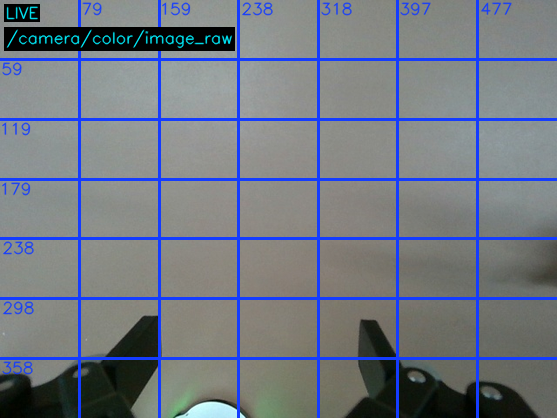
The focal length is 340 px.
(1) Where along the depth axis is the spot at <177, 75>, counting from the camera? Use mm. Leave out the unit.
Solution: 521
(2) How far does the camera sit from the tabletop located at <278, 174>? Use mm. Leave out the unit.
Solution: 538
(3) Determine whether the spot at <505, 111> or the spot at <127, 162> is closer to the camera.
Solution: spot at <505, 111>
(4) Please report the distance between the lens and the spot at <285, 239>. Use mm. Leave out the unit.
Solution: 560
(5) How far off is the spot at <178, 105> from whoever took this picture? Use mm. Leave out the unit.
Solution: 531
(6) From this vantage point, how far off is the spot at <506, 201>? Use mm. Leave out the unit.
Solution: 507
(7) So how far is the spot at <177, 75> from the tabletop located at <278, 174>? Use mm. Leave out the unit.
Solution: 221
